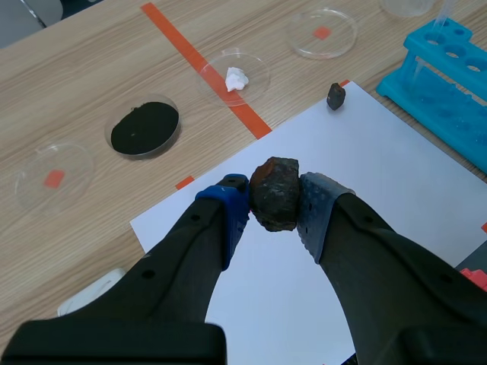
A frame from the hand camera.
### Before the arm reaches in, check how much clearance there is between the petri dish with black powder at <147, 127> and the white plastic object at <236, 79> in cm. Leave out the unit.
6

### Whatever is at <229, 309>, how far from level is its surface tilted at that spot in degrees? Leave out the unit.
0

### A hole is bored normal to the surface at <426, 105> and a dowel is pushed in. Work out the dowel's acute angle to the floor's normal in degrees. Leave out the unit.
6

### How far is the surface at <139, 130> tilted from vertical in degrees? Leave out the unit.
87

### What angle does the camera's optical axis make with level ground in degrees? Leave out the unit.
61

